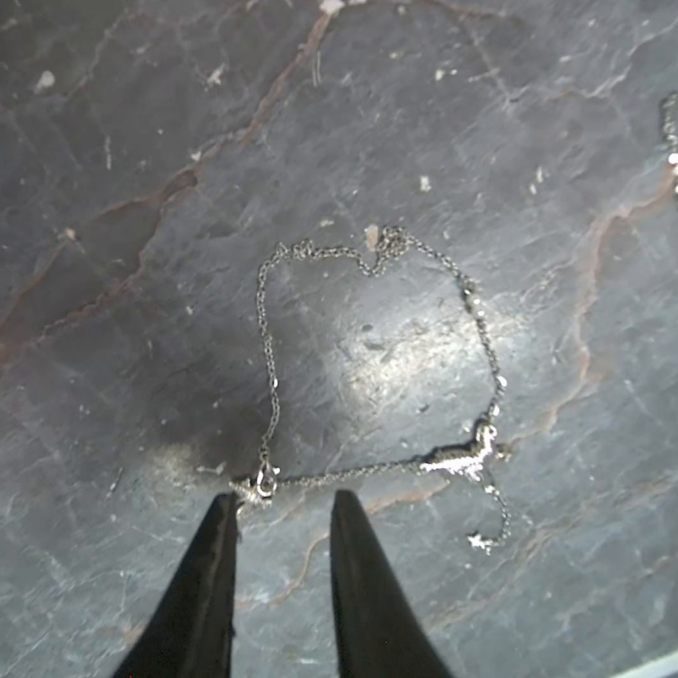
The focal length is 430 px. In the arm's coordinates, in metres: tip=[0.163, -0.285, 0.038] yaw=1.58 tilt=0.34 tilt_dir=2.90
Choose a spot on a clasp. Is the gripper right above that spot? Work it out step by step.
Clasp: pixel (264, 483)
Where the gripper would land: (272, 459)
Error right in the picture ≈ -0.002 m
Error up in the picture ≈ -0.007 m
Picture right, in the arm's axes = (cos(yaw), sin(yaw)) = (cos(1.58), sin(1.58)) = (-0.009, 1.000)
Picture up, in the arm's axes = (-sin(yaw), cos(yaw)) = (-1.000, -0.009)
Move = error right * picture right + error up * picture up = -0.002 * (-0.009, 1.000) + (-0.007) * (-1.000, -0.009) = (0.007, -0.002) m
Goal = tip + move = (0.163, -0.285) + (0.007, -0.002) = (0.170, -0.287) m
Distance to move = sqrt(0.007^2 + (-0.002)^2) = 0.007 m
Lined up (within 0.02 m)? 0.007 < 0.02, so yes
